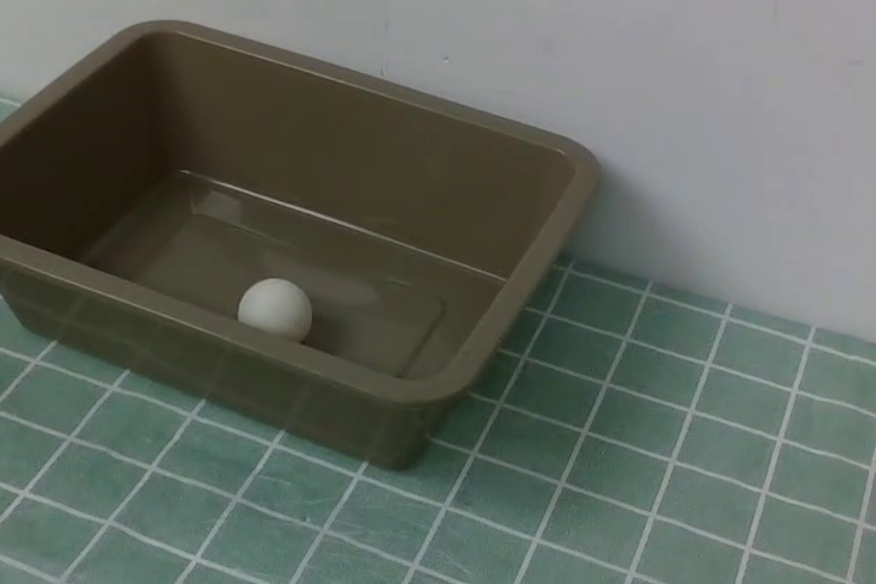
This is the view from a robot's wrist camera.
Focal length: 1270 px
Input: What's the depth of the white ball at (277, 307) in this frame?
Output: 67.9 cm
